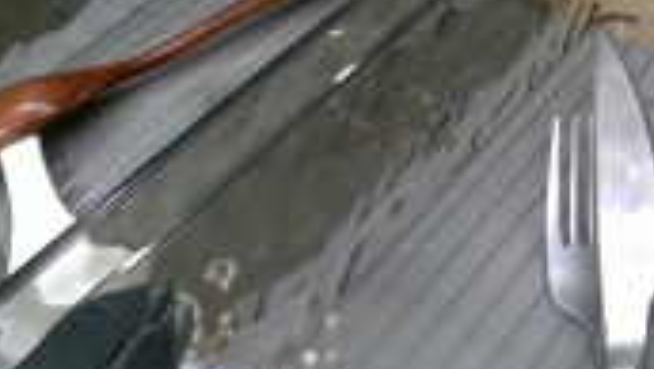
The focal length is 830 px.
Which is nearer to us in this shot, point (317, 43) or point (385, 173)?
Point (317, 43).
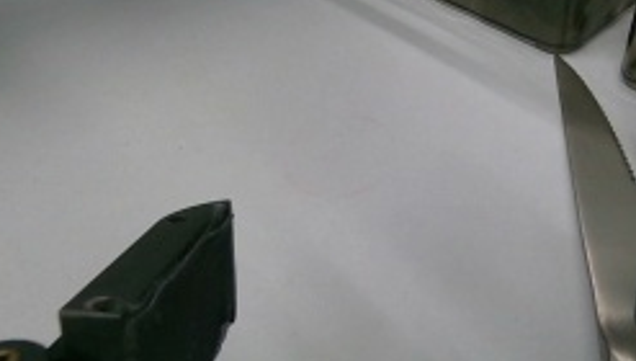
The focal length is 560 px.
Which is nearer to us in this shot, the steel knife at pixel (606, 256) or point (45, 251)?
The steel knife at pixel (606, 256).
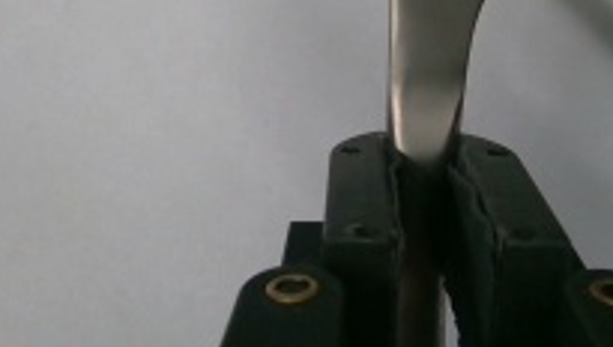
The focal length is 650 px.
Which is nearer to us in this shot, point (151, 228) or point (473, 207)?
Point (473, 207).
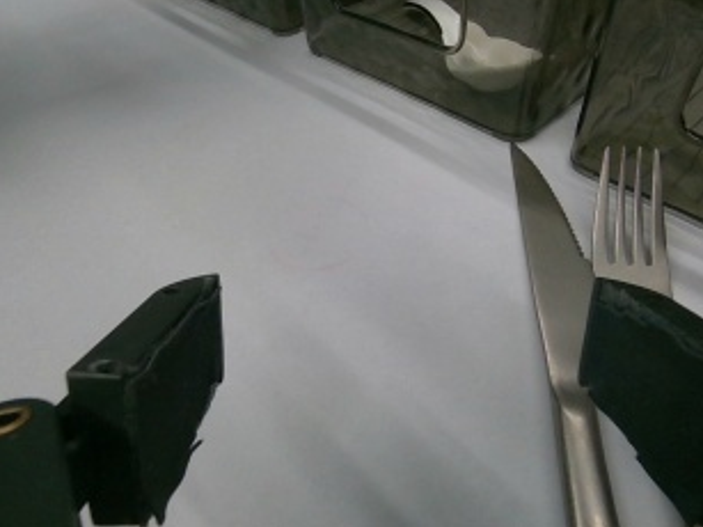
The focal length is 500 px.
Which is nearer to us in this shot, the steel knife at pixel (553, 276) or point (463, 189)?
The steel knife at pixel (553, 276).
